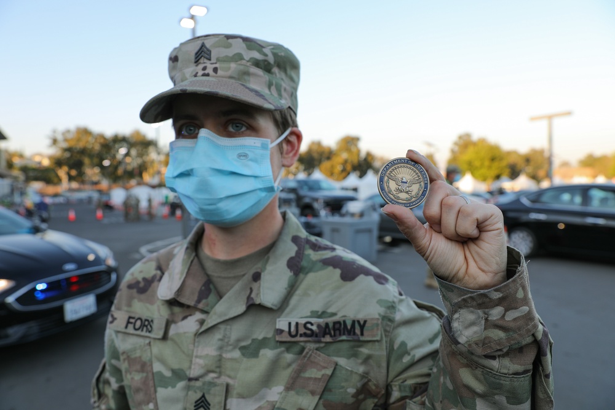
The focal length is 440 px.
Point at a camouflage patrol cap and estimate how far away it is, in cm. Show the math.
Location: (229, 74)
Endpoints: (144, 106), (297, 67)
Size in pixels = sqrt((297 - 144)^2 + (106 - 67)^2) = 158 px
Real size ≈ 19.6 cm
Depth = focal length * real size / size in pixels = 440 * 19.6 / 158 = 54.6 cm
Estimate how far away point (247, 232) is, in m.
0.579
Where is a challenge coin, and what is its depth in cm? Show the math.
Location: (403, 182)
Endpoints: (380, 170), (426, 195)
Size in pixels = sqrt((426 - 380)^2 + (195 - 170)^2) = 52 px
Real size ≈ 5.2 cm
Depth = focal length * real size / size in pixels = 440 * 5.2 / 52 = 44.0 cm
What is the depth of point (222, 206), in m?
0.566
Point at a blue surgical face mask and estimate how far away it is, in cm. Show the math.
Location: (222, 176)
Endpoints: (167, 171), (278, 181)
Size in pixels = sqrt((278 - 167)^2 + (181 - 171)^2) = 111 px
Real size ≈ 14.4 cm
Depth = focal length * real size / size in pixels = 440 * 14.4 / 111 = 57.1 cm
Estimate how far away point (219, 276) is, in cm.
56.1
